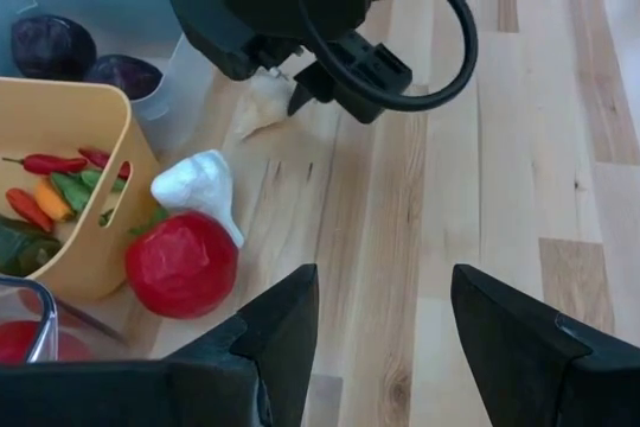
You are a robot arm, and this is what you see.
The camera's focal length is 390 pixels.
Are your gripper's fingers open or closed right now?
They are open.
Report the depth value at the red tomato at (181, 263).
about 0.223m
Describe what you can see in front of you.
Your two black fingers reach in from the bottom of the view over a light surface, and another black device with a looping cable is at the top, near a pale object. On the left are a yellow-orange bin holding small peppers and green items, a clear container with dark purple items, and part of another clear container with something red in it. A round red item and a white bulb-shaped item sit beside the bin.
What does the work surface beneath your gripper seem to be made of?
Light wood planks
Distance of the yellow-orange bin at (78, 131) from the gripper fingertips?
about 0.306m
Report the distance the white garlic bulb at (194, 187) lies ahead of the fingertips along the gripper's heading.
about 0.155m
